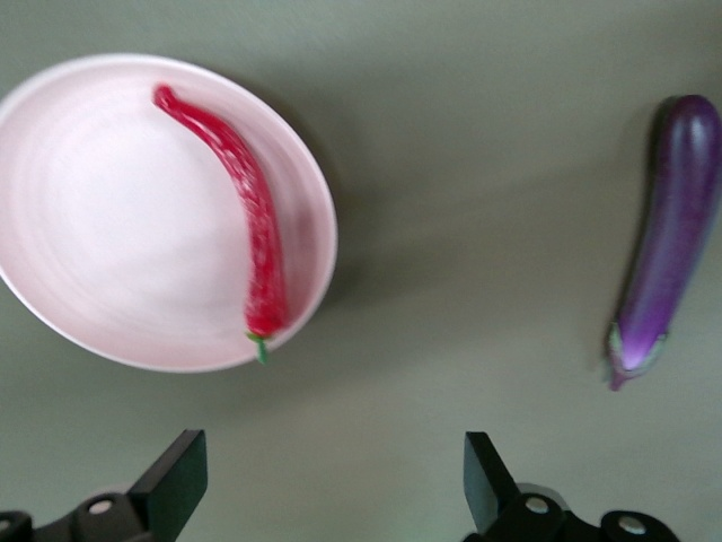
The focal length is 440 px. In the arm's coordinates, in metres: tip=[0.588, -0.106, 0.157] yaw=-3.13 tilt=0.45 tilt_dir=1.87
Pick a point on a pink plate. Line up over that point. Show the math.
Pink plate: at (124, 232)
Spot straight below the gripper: (318, 264)
Error right in the image ≈ -0.119 m
Error up in the image ≈ 0.026 m
Image right, in the arm's axes = (cos(yaw), sin(yaw)) = (cos(-3.13), sin(-3.13)) = (-1.000, -0.012)
Image up, in the arm's axes = (-sin(yaw), cos(yaw)) = (0.012, -1.000)
Move = error right × image right + error up × image up = -0.119 × (-1.000, -0.012) + 0.026 × (0.012, -1.000) = (0.119, -0.025) m
Target = tip + move = (0.588, -0.106) + (0.119, -0.025) = (0.707, -0.131) m
Length of the move = √(0.119² + (-0.025)²) = 0.122 m
Lined up before moving (within 0.02 m)? 0.122 ≥ 0.02, so no
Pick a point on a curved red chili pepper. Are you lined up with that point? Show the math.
Curved red chili pepper: at (266, 309)
Spot straight below the gripper: (318, 264)
Error right in the image ≈ -0.036 m
Error up in the image ≈ -0.027 m
Image right, in the arm's axes = (cos(yaw), sin(yaw)) = (cos(-3.13), sin(-3.13)) = (-1.000, -0.012)
Image up, in the arm's axes = (-sin(yaw), cos(yaw)) = (0.012, -1.000)
Move = error right × image right + error up × image up = -0.036 × (-1.000, -0.012) + (-0.027) × (0.012, -1.000) = (0.036, 0.027) m
Target = tip + move = (0.588, -0.106) + (0.036, 0.027) = (0.624, -0.079) m
Length of the move = √(0.036² + 0.027²) = 0.045 m
Lined up (within 0.02 m)? 0.045 ≥ 0.02, so no
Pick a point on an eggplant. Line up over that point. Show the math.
Eggplant: at (685, 172)
Spot straight below the gripper: (318, 264)
Error right in the image ≈ 0.246 m
Error up in the image ≈ 0.049 m
Image right, in the arm's axes = (cos(yaw), sin(yaw)) = (cos(-3.13), sin(-3.13)) = (-1.000, -0.012)
Image up, in the arm's axes = (-sin(yaw), cos(yaw)) = (0.012, -1.000)
Move = error right × image right + error up × image up = 0.246 × (-1.000, -0.012) + 0.049 × (0.012, -1.000) = (-0.245, -0.052) m
Target = tip + move = (0.588, -0.106) + (-0.245, -0.052) = (0.343, -0.158) m
Length of the move = √((-0.245)² + (-0.052)²) = 0.250 m
Lined up before moving (within 0.02 m)? 0.250 ≥ 0.02, so no
